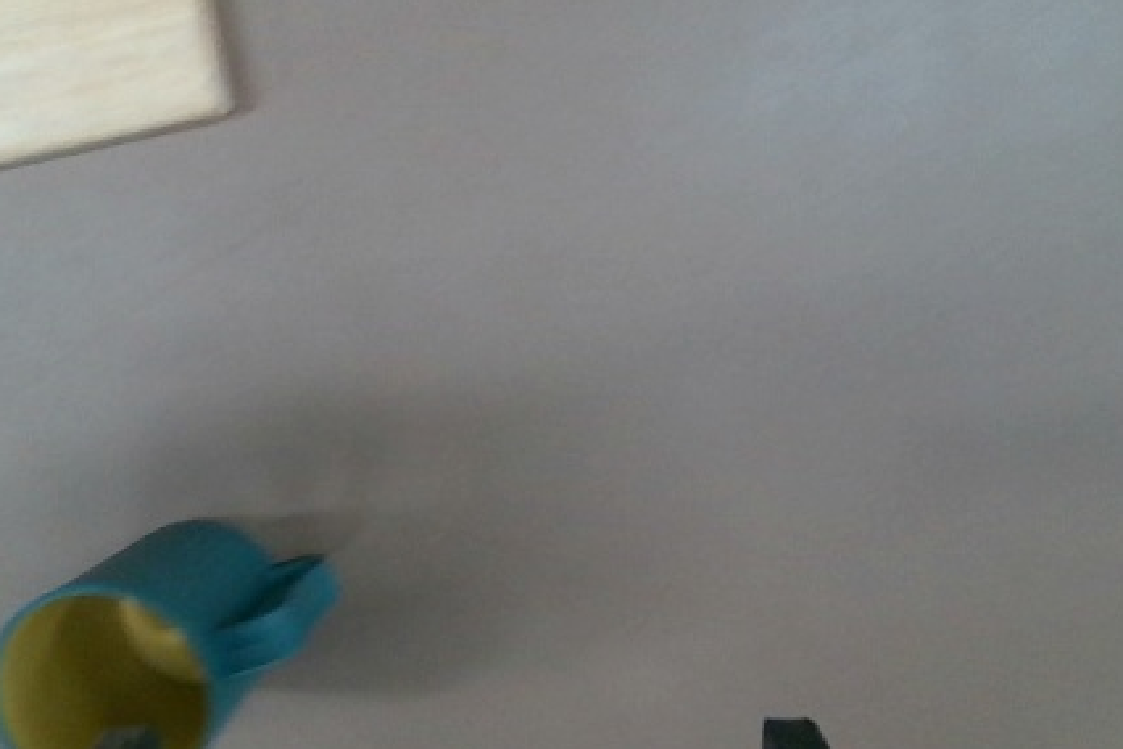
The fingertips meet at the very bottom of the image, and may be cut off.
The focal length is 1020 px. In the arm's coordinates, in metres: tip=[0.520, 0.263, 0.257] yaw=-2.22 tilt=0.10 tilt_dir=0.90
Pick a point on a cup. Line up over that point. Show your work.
Cup: at (135, 655)
Spot straight below the gripper: (563, 442)
Offset right in the picture ≈ -0.175 m
Offset up in the picture ≈ -0.085 m
Picture right, in the arm's axes = (cos(yaw), sin(yaw)) = (cos(-2.22), sin(-2.22)) = (-0.605, -0.797)
Picture up, in the arm's axes = (-sin(yaw), cos(yaw)) = (0.797, -0.605)
Move = offset right * picture right + offset up * picture up = -0.175 * (-0.605, -0.797) + (-0.085) * (0.797, -0.605) = (0.038, 0.191) m
Goal = tip + move = (0.520, 0.263) + (0.038, 0.191) = (0.558, 0.454) m
Distance to move = sqrt(0.038^2 + 0.191^2) = 0.195 m
Lined up already (within 0.02 m)? 0.195 >= 0.02, so no
